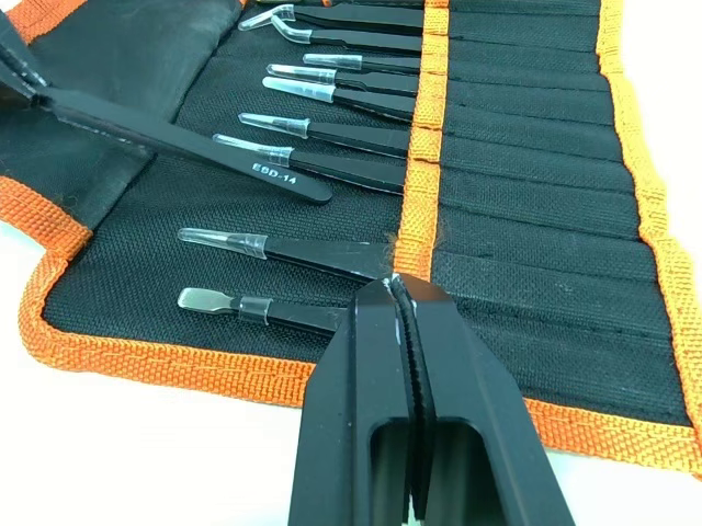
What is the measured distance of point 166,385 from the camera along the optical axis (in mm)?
98

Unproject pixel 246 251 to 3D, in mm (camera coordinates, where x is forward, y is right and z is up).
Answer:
(112, -27, 2)

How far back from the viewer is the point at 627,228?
115 mm

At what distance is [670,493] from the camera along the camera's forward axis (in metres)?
0.084

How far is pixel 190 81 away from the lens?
0.489 ft

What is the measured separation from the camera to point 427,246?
112 millimetres

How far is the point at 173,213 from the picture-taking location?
0.393 ft

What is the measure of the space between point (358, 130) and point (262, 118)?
31 mm

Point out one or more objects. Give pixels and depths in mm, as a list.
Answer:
- black tweezer (208, 150): 120 mm

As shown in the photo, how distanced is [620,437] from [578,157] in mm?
79

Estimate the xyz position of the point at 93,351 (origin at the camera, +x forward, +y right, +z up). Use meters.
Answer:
(0.100, -0.059, -0.021)

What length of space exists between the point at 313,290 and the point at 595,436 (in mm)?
67

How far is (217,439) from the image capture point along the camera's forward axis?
9.2 centimetres

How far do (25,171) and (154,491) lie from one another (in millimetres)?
93

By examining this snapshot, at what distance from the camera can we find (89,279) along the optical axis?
0.356 feet

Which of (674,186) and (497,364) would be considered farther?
(674,186)

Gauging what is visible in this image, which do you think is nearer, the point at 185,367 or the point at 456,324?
the point at 456,324

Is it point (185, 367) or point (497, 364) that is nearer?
point (497, 364)
